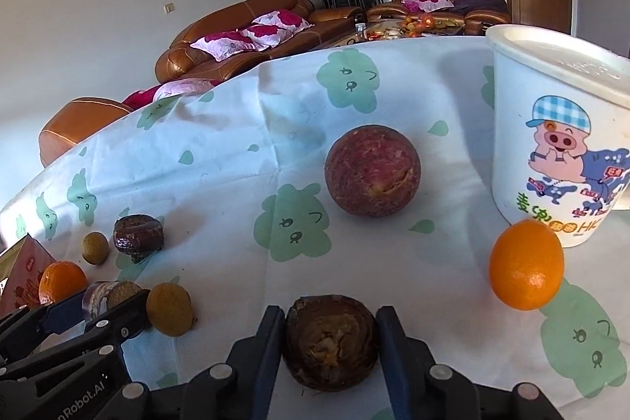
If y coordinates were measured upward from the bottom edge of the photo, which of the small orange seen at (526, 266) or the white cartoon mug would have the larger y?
The white cartoon mug
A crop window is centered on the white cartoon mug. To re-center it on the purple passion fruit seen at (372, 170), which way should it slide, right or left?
Left
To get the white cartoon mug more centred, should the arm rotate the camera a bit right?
Yes
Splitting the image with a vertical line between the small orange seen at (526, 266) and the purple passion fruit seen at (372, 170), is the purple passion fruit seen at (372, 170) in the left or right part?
Left
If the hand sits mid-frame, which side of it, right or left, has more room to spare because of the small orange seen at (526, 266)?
Left
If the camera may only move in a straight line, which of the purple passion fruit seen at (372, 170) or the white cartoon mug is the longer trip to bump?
The purple passion fruit
